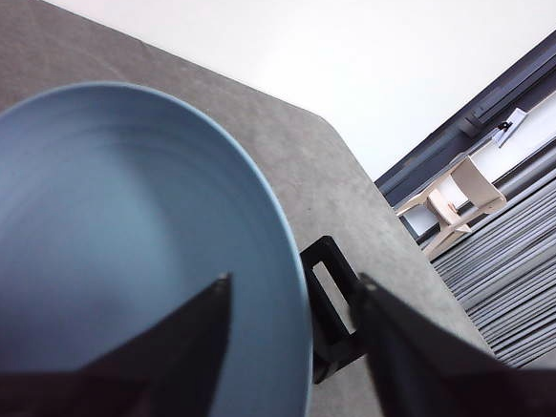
From the camera's viewpoint, is point (173, 93) closer in than point (124, 374)?
No.
How much distance lies between point (341, 322) and point (173, 93), point to point (metres)? Digits only.
0.365
How far into the scene is point (395, 370), counting from the camera (metres)? Digits only.
0.098
Camera distance of point (497, 54) (metres)? Digits only.
1.267
Point (175, 62) is how far from the camera (metres)? Digits only.
0.642
